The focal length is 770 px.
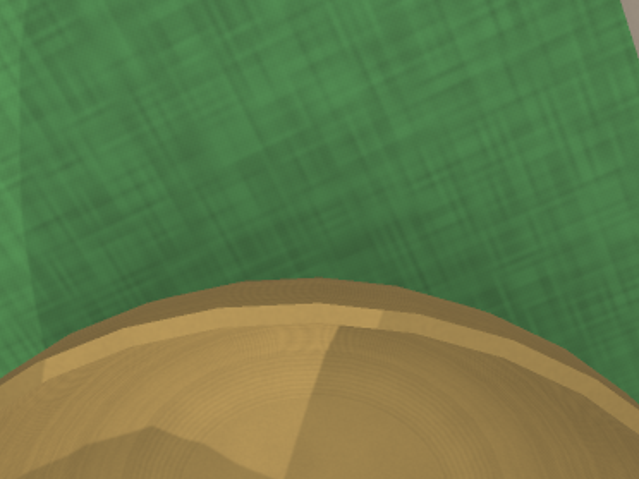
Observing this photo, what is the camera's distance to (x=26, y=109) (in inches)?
6.07

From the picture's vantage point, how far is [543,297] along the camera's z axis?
167mm

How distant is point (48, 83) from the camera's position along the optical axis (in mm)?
152

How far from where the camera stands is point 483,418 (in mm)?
168

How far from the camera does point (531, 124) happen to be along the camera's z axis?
0.15 meters

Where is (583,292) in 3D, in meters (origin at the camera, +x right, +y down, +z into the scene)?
(0.057, 0.012, 0.167)

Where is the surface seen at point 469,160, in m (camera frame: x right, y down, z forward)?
(0.031, -0.016, 0.157)

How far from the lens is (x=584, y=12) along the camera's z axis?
0.15m

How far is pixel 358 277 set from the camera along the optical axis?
166 millimetres

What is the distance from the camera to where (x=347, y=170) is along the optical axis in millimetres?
158

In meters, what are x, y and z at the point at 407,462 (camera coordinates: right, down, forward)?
(0.021, 0.052, 0.178)

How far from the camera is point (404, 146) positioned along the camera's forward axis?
0.511 ft
